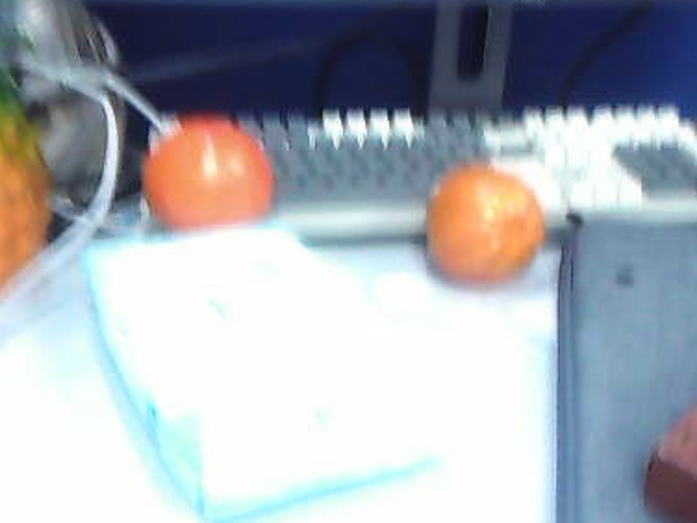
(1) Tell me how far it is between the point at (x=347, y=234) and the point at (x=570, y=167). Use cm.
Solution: Best guess: 18.5 centimeters.
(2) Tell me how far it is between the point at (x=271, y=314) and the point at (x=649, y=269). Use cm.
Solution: Best guess: 23.3 centimeters.
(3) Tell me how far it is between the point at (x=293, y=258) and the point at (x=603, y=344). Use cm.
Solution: Best guess: 17.5 centimeters.
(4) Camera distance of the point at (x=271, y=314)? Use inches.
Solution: 16.6 inches from the camera.
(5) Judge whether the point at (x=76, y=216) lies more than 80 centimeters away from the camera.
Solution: No.
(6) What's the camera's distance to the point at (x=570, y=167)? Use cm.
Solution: Around 62.8 centimeters.
